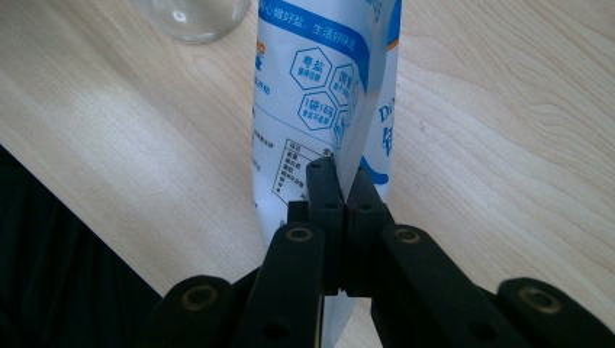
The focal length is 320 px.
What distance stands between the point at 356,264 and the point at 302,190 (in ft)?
0.263

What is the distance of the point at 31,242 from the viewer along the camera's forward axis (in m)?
0.247

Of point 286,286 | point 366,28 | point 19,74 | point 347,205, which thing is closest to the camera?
point 286,286

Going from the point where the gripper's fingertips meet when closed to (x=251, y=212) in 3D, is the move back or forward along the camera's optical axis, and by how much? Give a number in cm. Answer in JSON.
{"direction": "forward", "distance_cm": 11.3}

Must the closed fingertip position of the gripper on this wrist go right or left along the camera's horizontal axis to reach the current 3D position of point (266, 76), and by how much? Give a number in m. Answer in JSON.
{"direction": "left", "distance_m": 0.026}

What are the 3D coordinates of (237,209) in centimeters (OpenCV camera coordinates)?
(-5.0, 2.6, 22.6)

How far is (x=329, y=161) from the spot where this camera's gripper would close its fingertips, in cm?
1.9

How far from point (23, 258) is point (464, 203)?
33.9 cm

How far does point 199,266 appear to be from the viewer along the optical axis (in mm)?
226

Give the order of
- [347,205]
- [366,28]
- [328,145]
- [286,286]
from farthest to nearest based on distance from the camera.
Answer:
1. [328,145]
2. [366,28]
3. [347,205]
4. [286,286]

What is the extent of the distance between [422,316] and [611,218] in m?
0.273

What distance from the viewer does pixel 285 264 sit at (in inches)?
2.50

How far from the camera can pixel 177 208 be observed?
0.225m

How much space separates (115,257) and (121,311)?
48mm

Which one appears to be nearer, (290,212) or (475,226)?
(290,212)

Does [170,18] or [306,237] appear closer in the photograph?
[306,237]

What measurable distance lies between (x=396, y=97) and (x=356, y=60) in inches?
4.83

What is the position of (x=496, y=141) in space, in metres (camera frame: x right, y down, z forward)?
(0.139, -0.024, 0.230)

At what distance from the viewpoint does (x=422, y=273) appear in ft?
0.199

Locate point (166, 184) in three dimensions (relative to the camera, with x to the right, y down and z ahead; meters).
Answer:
(-0.100, 0.008, 0.224)

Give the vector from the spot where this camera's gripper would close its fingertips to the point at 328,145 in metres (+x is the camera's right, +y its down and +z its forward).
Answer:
(0.001, -0.019, 0.028)

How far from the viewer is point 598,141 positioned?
232 mm

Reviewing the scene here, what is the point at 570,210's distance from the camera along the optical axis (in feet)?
0.761

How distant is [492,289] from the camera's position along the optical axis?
0.232 metres

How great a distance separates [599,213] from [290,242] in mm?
274

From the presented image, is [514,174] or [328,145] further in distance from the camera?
[514,174]

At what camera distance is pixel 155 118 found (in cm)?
22.4
